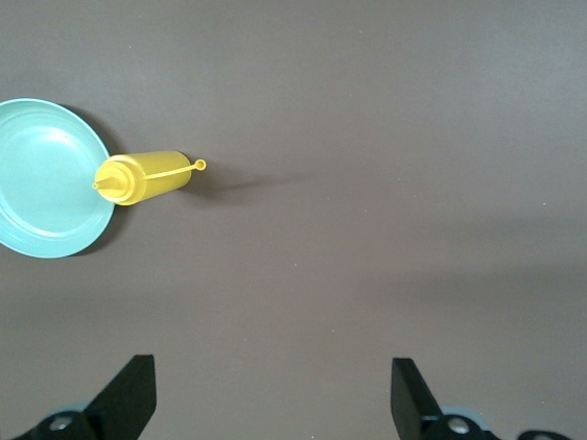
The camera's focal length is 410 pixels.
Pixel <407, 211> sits 506 mm from the camera.
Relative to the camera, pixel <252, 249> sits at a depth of 529 mm.
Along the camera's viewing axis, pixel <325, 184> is 505 mm out.
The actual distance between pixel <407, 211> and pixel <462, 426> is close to 422 mm.
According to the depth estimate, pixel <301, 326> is 547 mm from the camera.
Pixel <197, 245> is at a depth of 533 mm.
